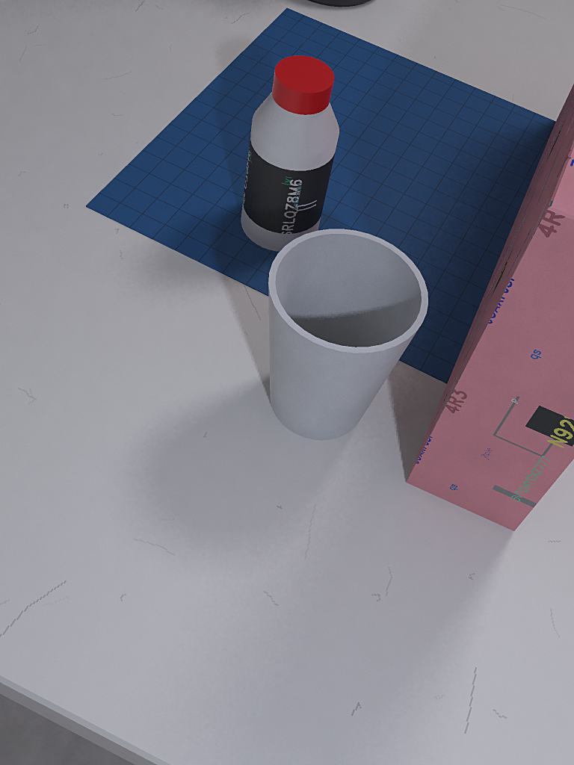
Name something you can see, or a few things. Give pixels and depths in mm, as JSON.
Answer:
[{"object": "cup", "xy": [343, 310], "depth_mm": 423}]

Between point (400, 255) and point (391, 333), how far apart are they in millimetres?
39

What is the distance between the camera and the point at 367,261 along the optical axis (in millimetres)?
397

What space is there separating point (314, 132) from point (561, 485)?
21.9 cm

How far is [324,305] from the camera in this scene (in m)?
0.421

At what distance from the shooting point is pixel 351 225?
51.6 centimetres

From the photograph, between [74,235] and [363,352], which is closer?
[363,352]

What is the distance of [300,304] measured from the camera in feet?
1.357

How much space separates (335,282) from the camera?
1.345 ft

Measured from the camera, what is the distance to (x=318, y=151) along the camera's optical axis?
0.440 meters

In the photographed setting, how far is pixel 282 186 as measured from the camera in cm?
45.6

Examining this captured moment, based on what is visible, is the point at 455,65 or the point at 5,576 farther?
the point at 455,65

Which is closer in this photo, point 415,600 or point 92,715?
point 92,715

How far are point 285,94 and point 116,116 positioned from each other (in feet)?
0.554

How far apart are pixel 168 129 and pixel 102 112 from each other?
0.044 m

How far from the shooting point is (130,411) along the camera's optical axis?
0.424 m

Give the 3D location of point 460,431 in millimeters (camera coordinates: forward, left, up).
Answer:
(372, -76, -21)

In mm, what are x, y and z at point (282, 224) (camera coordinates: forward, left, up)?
(479, 3, 89)
